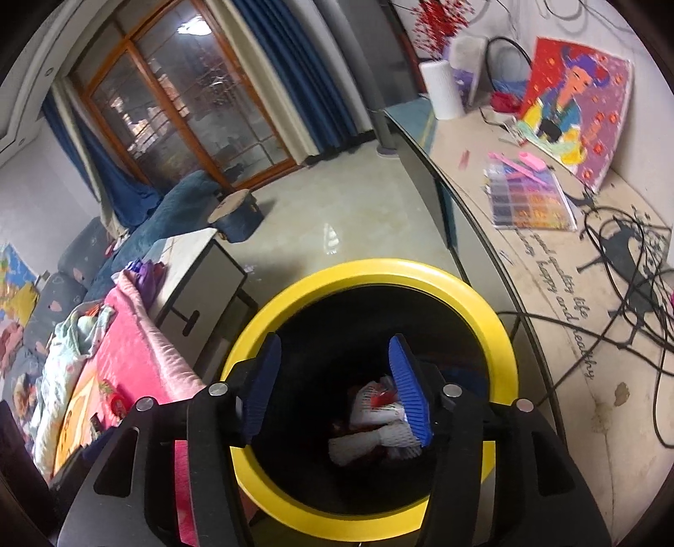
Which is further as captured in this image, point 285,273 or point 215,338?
point 285,273

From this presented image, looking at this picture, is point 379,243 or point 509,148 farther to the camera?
point 379,243

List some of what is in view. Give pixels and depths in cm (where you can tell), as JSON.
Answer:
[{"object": "bead box", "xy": [527, 198], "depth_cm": 30.7}, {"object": "paper roll", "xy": [442, 88], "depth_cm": 56.7}, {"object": "side table", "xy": [569, 336]}, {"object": "bin", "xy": [484, 303], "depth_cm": 19.6}, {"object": "low white table", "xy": [198, 269], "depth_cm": 81.2}]

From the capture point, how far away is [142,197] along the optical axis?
1.971m

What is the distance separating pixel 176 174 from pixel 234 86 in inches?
43.82

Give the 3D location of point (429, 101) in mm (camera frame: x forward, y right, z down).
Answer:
(820, 381, -708)

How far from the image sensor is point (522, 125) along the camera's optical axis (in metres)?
0.420

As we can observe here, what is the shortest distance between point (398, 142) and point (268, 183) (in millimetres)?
1575

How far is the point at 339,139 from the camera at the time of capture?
173.0 cm

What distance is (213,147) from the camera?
6.793ft

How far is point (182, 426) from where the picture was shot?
61 millimetres

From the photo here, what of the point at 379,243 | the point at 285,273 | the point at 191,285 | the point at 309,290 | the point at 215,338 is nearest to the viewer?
the point at 309,290

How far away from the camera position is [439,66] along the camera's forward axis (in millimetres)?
509

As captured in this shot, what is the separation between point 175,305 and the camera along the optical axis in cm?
74.0

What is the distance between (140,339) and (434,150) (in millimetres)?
728

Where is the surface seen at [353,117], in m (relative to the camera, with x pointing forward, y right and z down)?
(1.704, 0.137, -1.208)

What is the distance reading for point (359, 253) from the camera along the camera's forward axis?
109.1 cm

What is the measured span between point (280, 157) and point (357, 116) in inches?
32.51
